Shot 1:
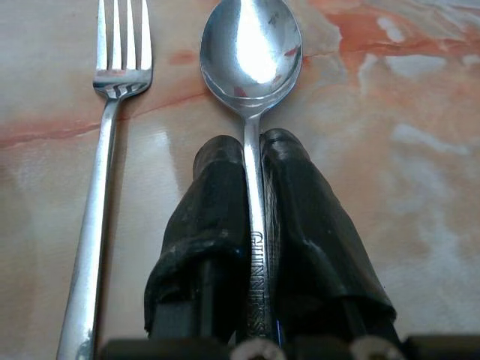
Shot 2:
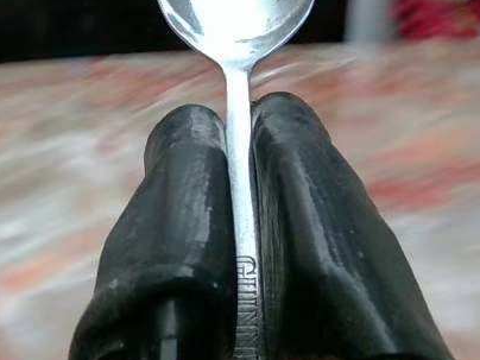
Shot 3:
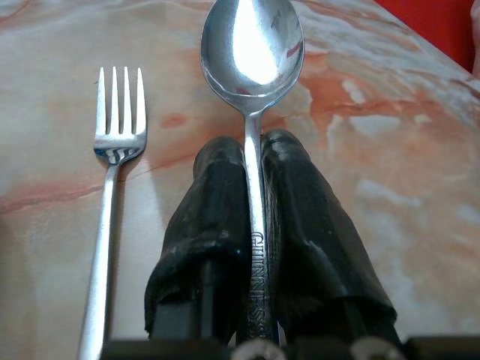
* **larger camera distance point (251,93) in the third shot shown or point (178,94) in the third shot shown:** point (178,94) in the third shot shown
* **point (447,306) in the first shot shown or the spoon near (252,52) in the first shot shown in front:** point (447,306) in the first shot shown
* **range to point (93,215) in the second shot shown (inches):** 13.4
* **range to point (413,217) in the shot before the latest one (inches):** 13.0
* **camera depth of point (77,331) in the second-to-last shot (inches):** 2.8
